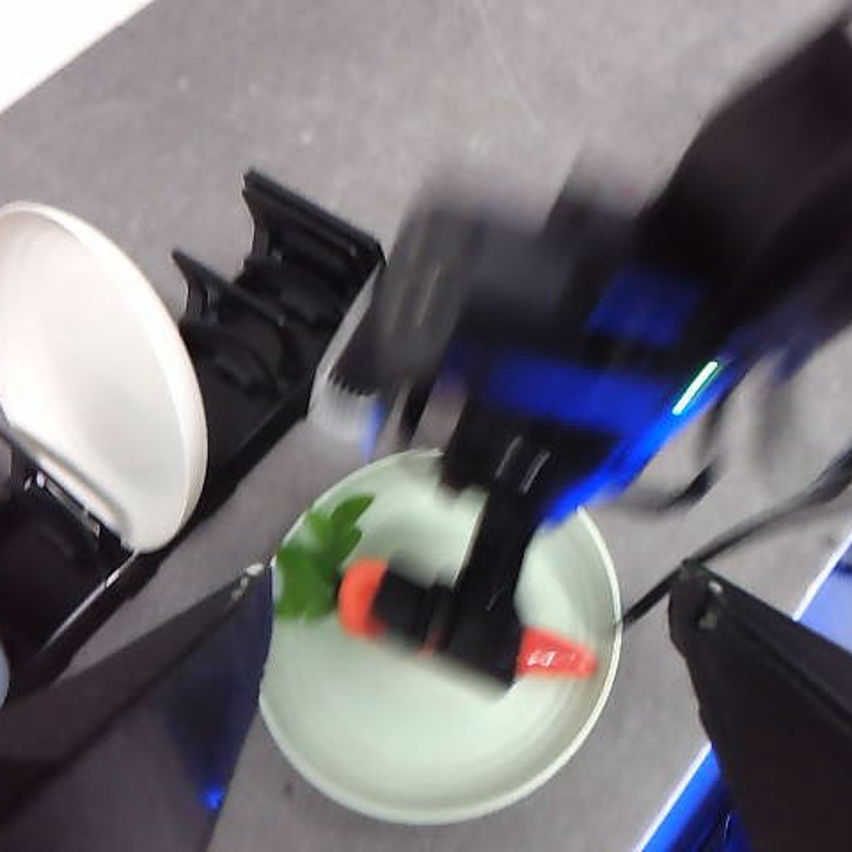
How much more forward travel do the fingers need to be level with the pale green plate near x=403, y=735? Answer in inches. About 8.9 inches, forward only.
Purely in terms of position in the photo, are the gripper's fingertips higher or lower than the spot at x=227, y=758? The gripper's fingertips are higher in the photo.
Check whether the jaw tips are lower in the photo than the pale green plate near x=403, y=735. No.
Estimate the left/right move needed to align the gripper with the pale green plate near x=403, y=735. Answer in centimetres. 3.7 centimetres left, approximately.
